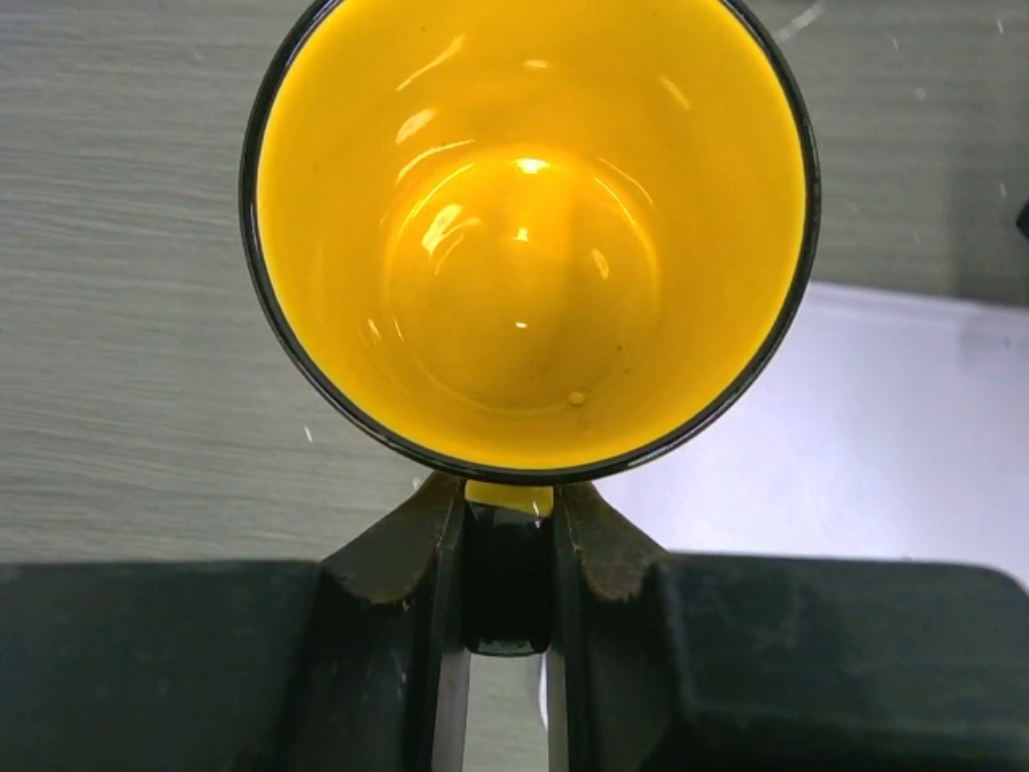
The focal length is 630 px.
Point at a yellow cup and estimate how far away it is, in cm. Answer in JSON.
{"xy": [531, 216], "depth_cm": 14.4}
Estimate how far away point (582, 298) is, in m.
0.145
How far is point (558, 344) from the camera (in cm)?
14.6
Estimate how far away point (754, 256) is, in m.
0.108
